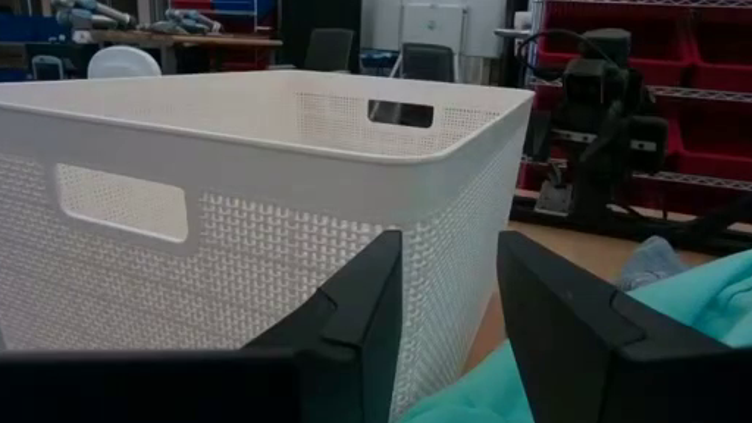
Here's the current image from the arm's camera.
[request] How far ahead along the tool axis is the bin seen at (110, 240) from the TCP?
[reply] ~4.2 inches.
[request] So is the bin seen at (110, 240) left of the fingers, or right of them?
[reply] Left.
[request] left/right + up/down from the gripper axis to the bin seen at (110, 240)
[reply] 6.2 inches to the left / 2.1 inches down.
